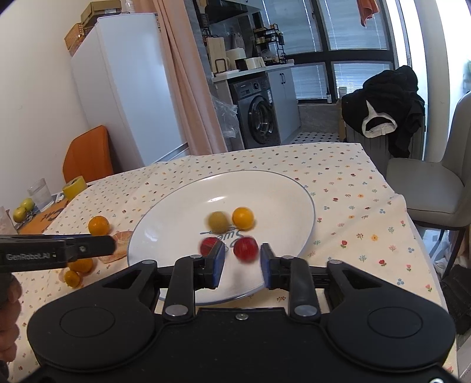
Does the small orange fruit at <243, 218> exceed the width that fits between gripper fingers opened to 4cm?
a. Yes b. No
b.
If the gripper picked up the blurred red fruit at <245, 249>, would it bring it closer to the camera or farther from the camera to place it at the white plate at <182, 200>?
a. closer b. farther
b.
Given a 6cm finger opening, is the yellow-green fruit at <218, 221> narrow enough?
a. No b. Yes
b.
